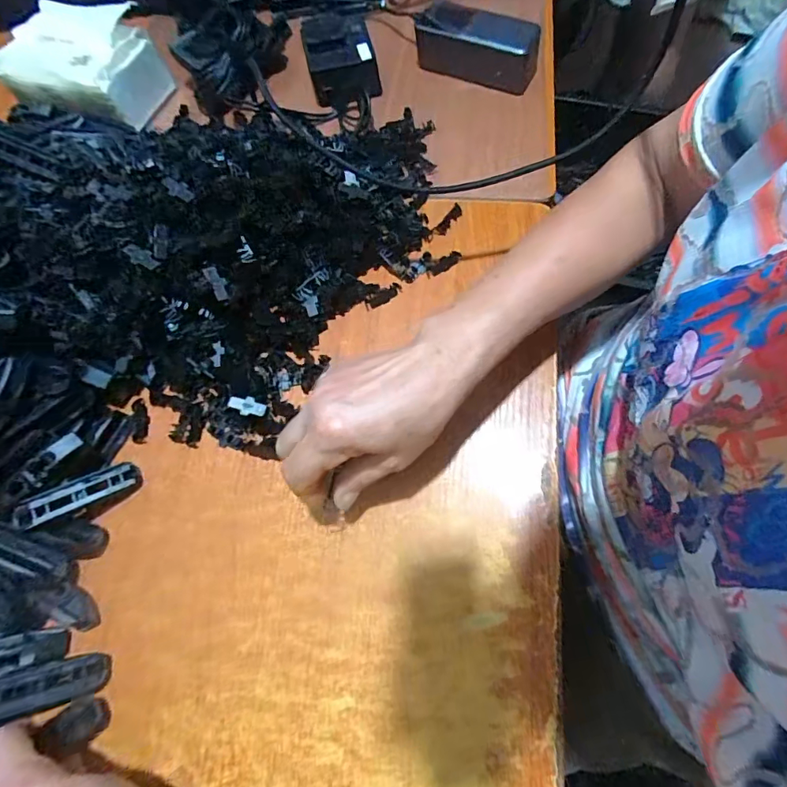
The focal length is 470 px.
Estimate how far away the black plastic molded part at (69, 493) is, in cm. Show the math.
Opposite edges: (12, 523), (142, 477)
Real span: about 10.1 cm
Span in pixels = sqrt((142 - 12)^2 + (523 - 477)^2) = 138 px
Depth = focal length * real span / span in pixels = 470 * 10.1 / 138 = 34.4 cm
